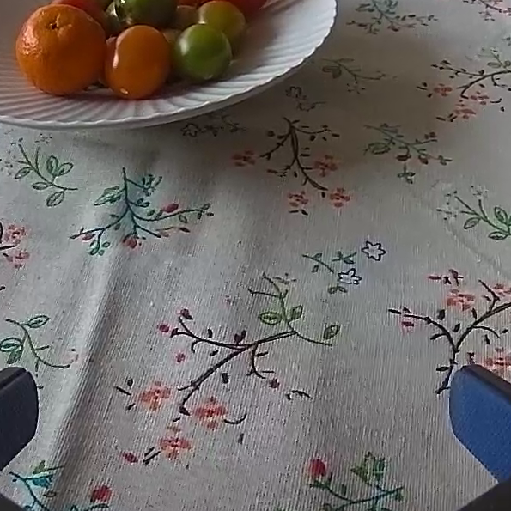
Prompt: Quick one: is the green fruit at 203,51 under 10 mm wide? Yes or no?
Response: no

